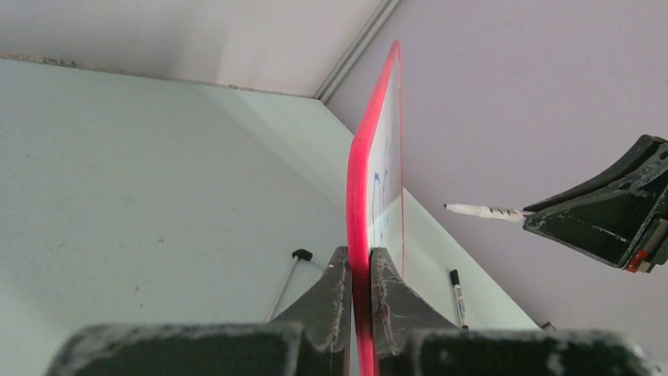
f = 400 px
Q: Left or right of the gripper: the marker at x=505, y=215?
A: Right.
Q: gripper pushed 200 mm where it points... still short of the marker at x=505, y=215? Reply YES or NO.
A: NO.
